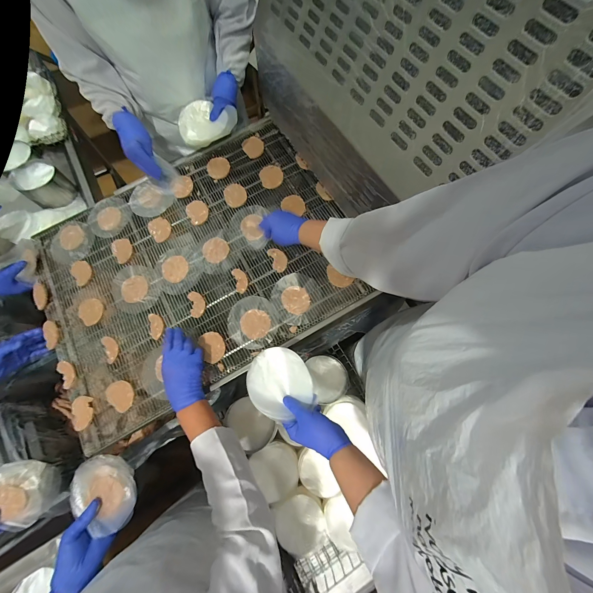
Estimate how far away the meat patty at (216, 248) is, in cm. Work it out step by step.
Endpoints: (201, 250), (230, 250)
True size ≈ 7.3 cm
Size in the image = 230 - 201 = 29 px
Focal length ≈ 260 px
Distance = focal length · true size / size in the image = 260 · 7.3 / 29 = 65.4 cm
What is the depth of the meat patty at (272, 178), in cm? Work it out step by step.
Endpoints: (259, 177), (283, 177)
True size ≈ 6.8 cm
Size in the image = 283 - 259 = 24 px
Distance = focal length · true size / size in the image = 260 · 6.8 / 24 = 73.7 cm
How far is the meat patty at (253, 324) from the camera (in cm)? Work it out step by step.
Endpoints: (239, 324), (271, 324)
True size ≈ 7.5 cm
Size in the image = 271 - 239 = 32 px
Distance = focal length · true size / size in the image = 260 · 7.5 / 32 = 60.9 cm
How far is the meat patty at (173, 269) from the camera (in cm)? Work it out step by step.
Endpoints: (175, 255), (175, 283)
True size ≈ 7.3 cm
Size in the image = 283 - 255 = 28 px
Distance = focal length · true size / size in the image = 260 · 7.3 / 28 = 67.8 cm
